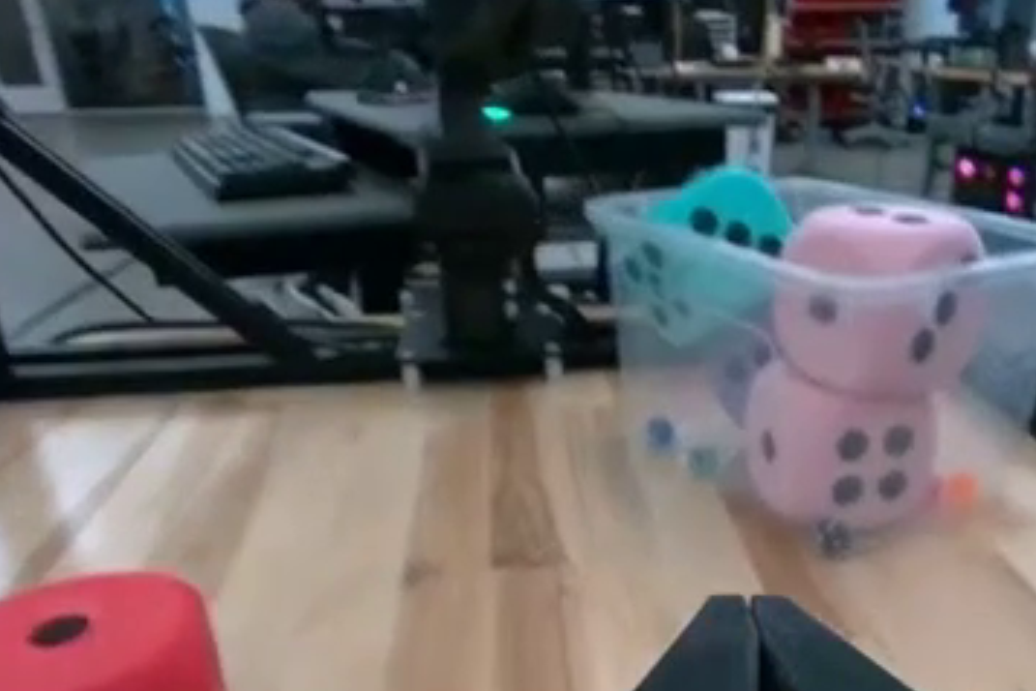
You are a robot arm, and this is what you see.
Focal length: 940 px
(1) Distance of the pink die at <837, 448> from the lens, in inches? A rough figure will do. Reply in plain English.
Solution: I'd estimate 19 inches.
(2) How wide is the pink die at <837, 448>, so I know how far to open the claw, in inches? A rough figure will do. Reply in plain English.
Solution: About 3 inches, judging by the image.
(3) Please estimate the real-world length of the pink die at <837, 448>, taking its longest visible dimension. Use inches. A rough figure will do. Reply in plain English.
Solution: It comes to about 4 inches.
